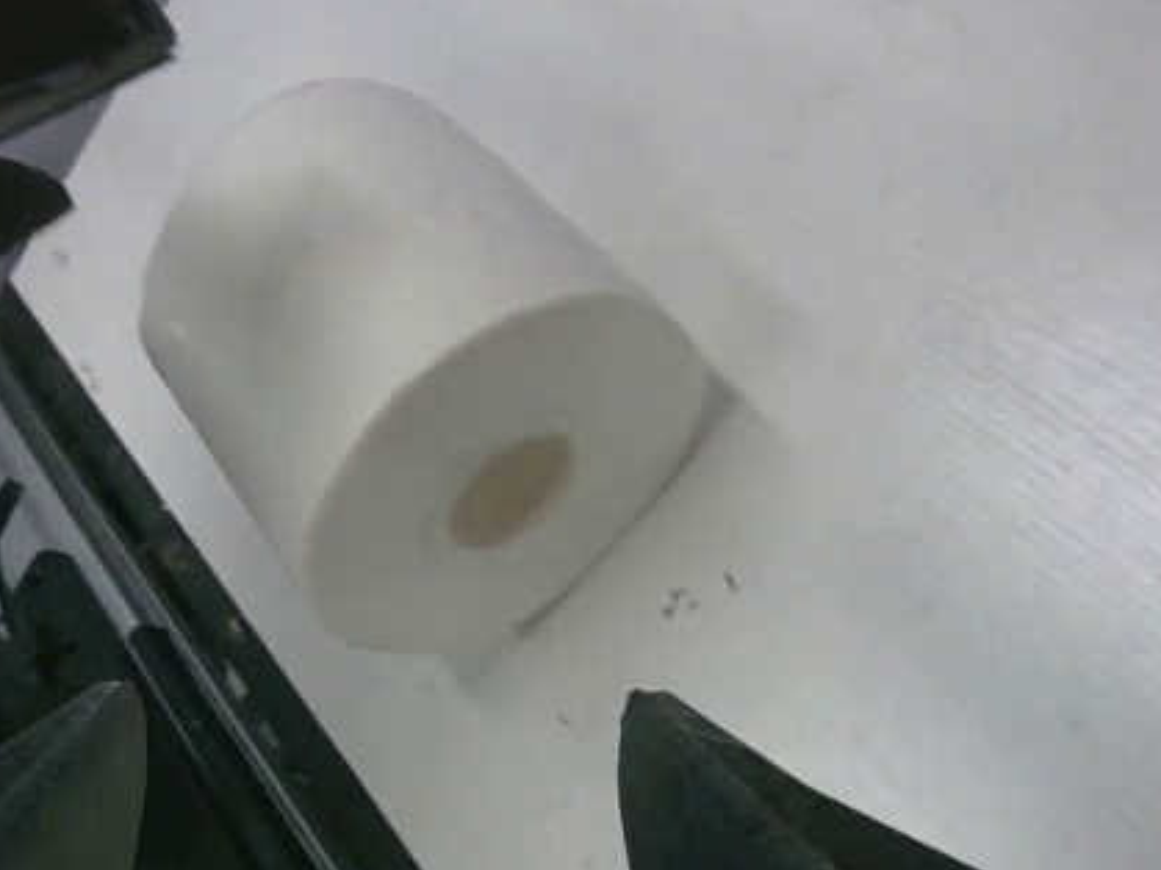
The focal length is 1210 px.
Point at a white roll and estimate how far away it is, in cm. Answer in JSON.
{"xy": [433, 378], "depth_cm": 24.5}
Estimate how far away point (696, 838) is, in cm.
11.1
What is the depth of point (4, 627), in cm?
49.4
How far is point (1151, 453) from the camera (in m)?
0.250
